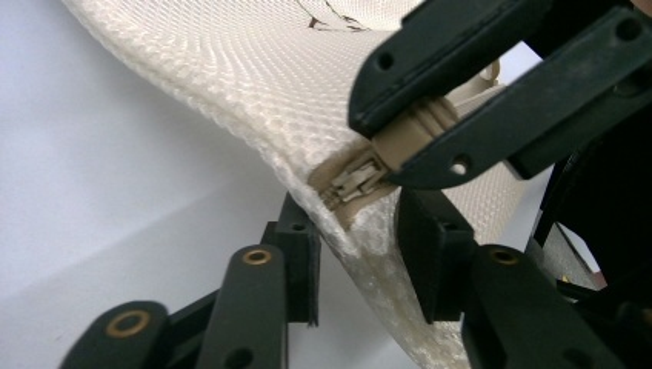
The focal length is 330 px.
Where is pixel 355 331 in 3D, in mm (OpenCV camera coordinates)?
(10, 50, 114)

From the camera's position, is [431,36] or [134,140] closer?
[431,36]

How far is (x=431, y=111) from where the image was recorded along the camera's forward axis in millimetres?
61

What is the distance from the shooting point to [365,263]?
70 mm

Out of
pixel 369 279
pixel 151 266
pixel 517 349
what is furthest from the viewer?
pixel 151 266

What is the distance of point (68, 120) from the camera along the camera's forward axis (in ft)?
0.349

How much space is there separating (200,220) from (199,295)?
0.080ft

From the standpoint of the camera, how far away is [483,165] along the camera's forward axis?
5.6 centimetres

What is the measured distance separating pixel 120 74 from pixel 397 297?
12.5 cm

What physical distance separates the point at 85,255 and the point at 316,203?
0.225 feet

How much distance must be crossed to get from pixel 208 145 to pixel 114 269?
0.054 m

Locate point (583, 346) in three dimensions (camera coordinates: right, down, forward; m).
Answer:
(0.032, 0.020, 0.041)

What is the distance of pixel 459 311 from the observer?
0.064 meters

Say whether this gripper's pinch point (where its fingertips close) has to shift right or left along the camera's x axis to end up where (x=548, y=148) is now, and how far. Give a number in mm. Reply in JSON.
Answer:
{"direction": "right", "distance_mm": 28}

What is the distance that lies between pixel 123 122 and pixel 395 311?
107mm

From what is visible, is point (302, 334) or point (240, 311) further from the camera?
point (302, 334)

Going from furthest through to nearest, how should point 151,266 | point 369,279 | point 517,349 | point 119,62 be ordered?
point 119,62 > point 151,266 > point 369,279 > point 517,349

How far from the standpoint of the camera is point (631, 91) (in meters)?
0.054

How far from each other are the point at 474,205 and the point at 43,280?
0.174 meters

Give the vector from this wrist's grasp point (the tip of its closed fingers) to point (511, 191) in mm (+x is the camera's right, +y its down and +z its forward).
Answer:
(105, -3, 91)

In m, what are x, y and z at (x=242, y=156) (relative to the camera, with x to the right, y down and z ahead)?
(-0.033, -0.011, 0.131)

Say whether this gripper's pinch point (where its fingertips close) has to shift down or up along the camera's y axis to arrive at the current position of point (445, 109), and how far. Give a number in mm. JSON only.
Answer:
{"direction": "up", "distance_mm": 21}

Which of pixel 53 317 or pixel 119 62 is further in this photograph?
pixel 119 62

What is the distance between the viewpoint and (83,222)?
9.3cm

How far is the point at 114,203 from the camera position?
0.100m

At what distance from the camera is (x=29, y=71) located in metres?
0.109

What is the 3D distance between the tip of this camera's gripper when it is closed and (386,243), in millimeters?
40
